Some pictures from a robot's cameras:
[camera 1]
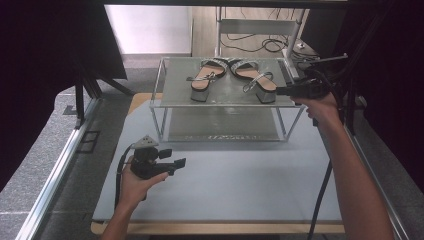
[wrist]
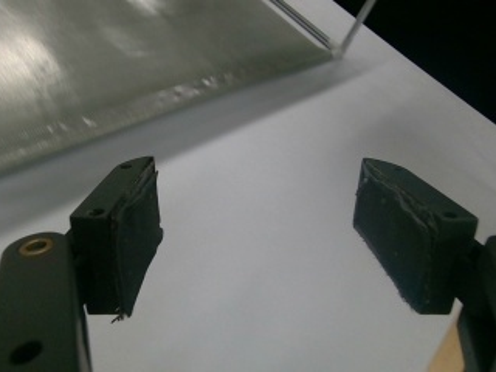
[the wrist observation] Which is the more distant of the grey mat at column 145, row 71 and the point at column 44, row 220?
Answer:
The grey mat at column 145, row 71
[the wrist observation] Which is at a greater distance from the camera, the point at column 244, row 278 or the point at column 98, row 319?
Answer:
The point at column 244, row 278
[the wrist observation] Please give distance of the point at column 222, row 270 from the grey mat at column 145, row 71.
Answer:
Approx. 21 cm
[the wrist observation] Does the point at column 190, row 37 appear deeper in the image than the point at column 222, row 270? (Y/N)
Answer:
Y
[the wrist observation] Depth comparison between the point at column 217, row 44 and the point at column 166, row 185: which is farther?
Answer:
The point at column 217, row 44
